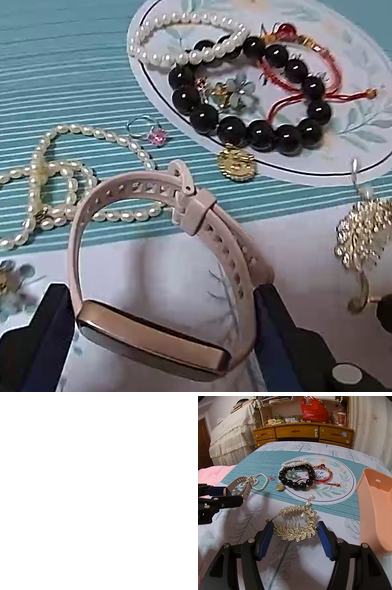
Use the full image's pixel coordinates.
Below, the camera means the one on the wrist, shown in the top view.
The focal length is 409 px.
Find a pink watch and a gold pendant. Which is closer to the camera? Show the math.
Pink watch: at (151, 339), depth ≈ 9.7 cm
Gold pendant: at (235, 163), depth ≈ 19.6 cm
Comparison: 9.7 < 19.6
Closer: pink watch
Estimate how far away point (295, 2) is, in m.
0.298
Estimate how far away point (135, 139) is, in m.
0.203
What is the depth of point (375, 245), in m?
0.179
